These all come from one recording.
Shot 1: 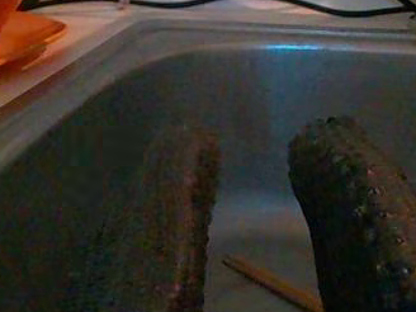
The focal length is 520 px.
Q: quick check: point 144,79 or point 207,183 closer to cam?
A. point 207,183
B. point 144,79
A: A
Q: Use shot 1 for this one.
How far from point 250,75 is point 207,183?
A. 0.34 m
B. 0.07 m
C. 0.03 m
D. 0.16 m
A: A
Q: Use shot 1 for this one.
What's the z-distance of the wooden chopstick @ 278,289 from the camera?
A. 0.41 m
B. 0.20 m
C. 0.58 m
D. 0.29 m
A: A
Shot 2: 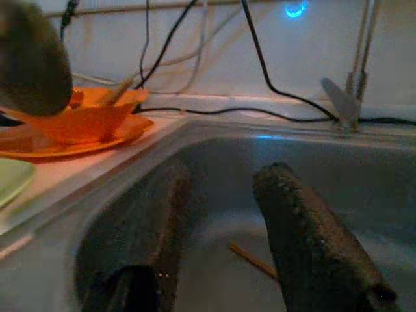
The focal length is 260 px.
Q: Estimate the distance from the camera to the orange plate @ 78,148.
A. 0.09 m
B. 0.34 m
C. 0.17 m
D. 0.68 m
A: B
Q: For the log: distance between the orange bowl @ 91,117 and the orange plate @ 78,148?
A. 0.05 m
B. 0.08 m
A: A
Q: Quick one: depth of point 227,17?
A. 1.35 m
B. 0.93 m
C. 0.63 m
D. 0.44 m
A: D
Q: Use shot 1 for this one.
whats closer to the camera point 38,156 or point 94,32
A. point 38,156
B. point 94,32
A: A
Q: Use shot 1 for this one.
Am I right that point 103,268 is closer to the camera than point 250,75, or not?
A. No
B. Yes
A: B
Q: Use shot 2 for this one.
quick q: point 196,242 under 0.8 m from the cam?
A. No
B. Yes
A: B
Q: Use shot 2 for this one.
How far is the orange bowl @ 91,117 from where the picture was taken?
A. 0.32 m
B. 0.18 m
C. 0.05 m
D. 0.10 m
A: A
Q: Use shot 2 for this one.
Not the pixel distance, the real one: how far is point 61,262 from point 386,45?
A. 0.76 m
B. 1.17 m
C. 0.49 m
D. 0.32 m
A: C
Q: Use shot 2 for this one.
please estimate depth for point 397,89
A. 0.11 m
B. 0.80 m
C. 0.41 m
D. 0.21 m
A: C
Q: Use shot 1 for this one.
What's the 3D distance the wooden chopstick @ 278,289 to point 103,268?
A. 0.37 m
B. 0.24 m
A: A
